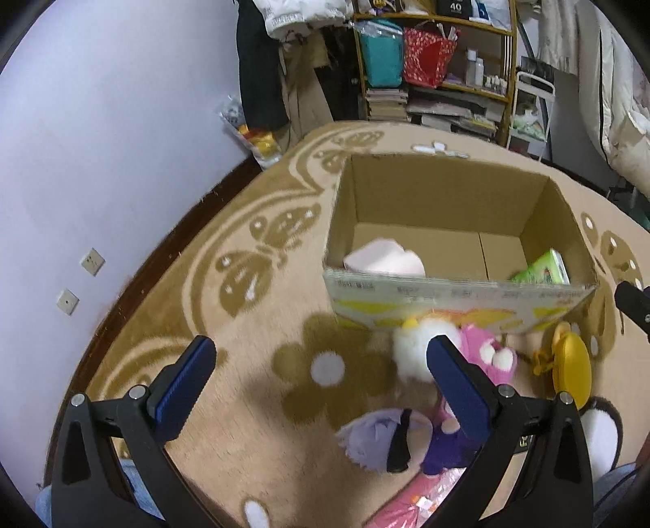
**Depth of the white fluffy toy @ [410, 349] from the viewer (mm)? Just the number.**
176

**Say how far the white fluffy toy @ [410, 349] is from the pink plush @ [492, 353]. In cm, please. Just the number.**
7.4

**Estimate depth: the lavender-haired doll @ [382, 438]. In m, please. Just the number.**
0.139

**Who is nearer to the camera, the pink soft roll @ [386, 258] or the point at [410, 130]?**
pink soft roll @ [386, 258]

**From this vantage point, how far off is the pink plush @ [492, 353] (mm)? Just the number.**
162

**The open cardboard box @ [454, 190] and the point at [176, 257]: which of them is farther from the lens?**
point at [176, 257]

